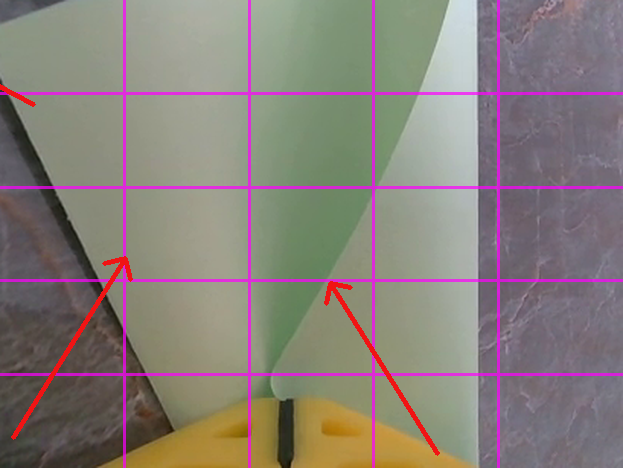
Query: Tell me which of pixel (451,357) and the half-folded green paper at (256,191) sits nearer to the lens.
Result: The half-folded green paper at (256,191) is closer to the camera.
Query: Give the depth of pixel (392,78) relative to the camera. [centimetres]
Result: Roughly 10 centimetres from the viewpoint.
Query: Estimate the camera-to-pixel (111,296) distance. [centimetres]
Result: I'd estimate 8 centimetres.
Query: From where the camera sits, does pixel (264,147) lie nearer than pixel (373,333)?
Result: Yes
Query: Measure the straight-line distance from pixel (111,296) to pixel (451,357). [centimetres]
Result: I get 8 centimetres.
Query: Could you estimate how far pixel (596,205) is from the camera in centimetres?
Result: Its depth is about 18 centimetres.
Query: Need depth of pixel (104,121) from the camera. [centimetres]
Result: Its depth is about 7 centimetres.
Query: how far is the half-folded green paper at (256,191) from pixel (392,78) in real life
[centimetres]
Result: Straight line: 3 centimetres.
